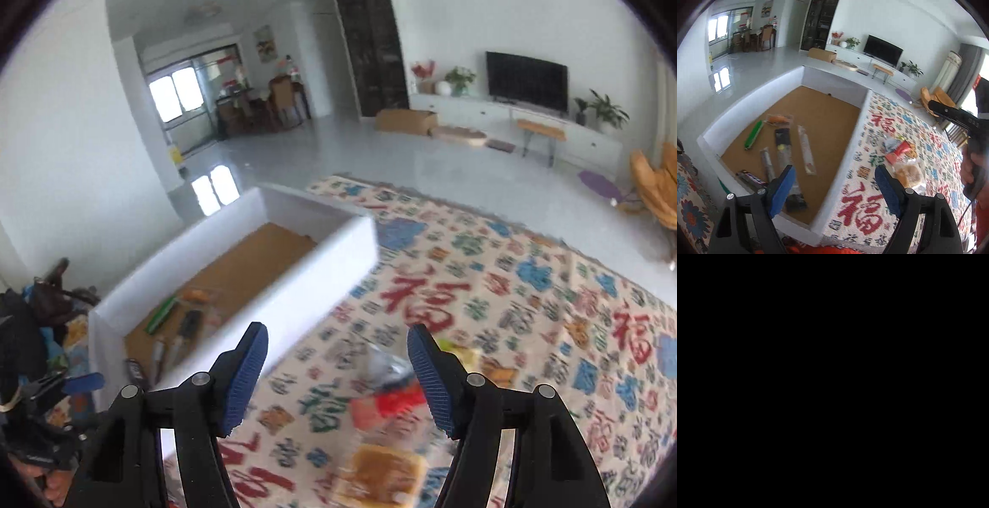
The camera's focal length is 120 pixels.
Distance (the green bar at (754, 134), the orange packet at (778, 119)) = 8.7 cm.
Distance (the cardboard box at (821, 55), the white-walled box at (861, 125)) = 275.8 cm.
Distance (the spot at (815, 42), the TV at (882, 50)) = 168.4 cm.
Distance (the red packet at (899, 152), the dark packet at (783, 144)) = 34.3 cm.
Distance (the spot at (832, 135), the spot at (929, 92)) = 293.8 cm.
Distance (the spot at (813, 40), the spot at (819, 112)) = 314.5 cm.
more distant: the red packet at (899, 152) or the TV at (882, 50) = The TV.
the green bar at (754, 134) depth = 26.0 cm.
